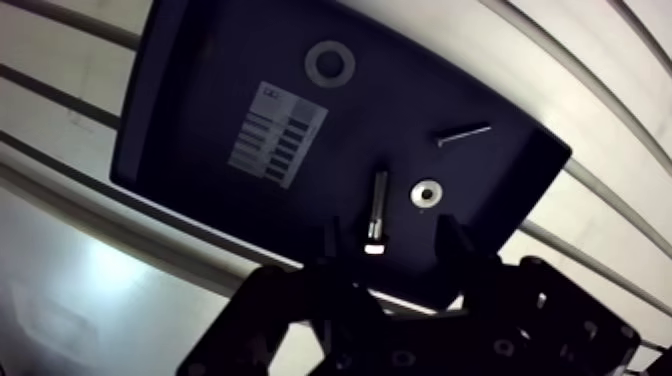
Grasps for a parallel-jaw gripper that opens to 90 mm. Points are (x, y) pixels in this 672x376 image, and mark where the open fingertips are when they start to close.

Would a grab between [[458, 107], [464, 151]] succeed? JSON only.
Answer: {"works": true}

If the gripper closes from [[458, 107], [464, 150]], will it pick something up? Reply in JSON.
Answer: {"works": true}

